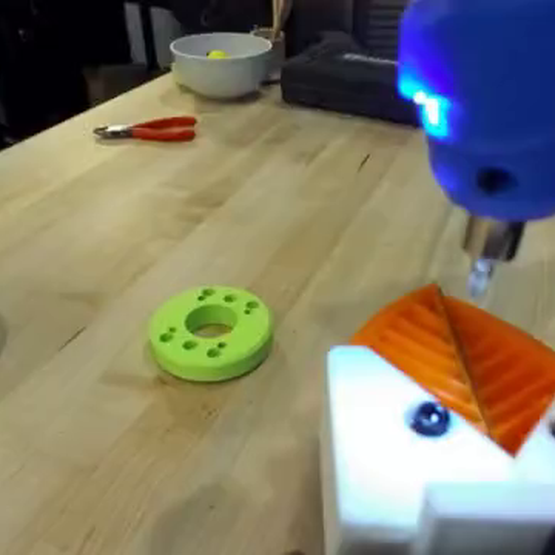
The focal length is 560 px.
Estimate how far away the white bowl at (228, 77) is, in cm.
81.6
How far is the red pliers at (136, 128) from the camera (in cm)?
73.3
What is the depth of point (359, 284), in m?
0.481
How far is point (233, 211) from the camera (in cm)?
58.1
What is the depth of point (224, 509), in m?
0.310
